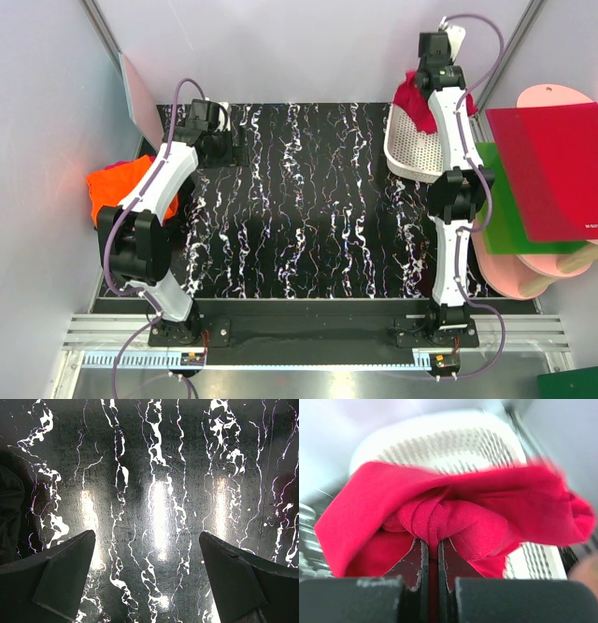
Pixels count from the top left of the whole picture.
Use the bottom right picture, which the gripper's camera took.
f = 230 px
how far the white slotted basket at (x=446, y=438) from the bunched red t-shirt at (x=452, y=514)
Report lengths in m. Close to 0.264 metres.
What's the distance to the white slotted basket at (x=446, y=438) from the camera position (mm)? Maybe 371 millimetres.
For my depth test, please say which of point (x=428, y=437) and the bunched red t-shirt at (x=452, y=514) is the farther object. It's point (x=428, y=437).
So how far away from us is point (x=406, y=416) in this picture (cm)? The depth is 32.5 centimetres.
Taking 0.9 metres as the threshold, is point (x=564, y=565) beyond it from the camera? No.
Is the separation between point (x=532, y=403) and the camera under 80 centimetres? Yes.
